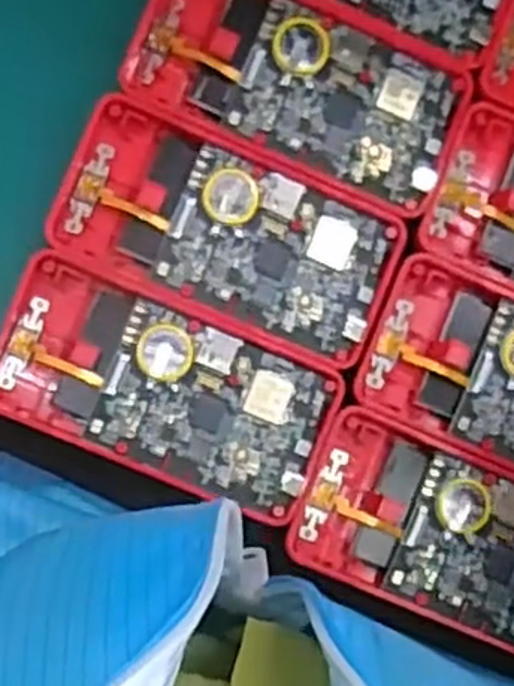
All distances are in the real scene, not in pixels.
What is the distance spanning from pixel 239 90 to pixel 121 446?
13.9 centimetres

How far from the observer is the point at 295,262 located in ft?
1.171

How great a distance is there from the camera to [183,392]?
344 mm

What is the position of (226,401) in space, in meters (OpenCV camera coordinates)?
(-0.011, 0.022, 0.346)

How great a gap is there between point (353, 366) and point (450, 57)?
12.4 centimetres

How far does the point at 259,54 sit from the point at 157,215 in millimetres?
72

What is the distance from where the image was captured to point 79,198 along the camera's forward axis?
0.354m

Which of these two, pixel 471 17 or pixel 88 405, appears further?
pixel 471 17

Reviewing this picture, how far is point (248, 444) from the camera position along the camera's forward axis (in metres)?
0.345

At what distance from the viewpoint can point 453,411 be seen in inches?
13.95

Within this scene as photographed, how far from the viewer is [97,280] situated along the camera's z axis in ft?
1.145

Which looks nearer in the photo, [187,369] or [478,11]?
[187,369]

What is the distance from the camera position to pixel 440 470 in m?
0.348

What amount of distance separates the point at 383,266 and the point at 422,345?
3.3 centimetres

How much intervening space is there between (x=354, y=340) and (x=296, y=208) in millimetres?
53

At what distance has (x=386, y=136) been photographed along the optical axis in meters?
0.368

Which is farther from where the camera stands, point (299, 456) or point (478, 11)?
point (478, 11)

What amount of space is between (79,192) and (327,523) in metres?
0.153

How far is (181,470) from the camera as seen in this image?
0.340 meters

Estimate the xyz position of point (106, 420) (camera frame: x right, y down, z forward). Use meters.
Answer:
(-0.054, 0.029, 0.339)

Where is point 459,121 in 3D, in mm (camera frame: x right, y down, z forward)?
(76, -82, 369)
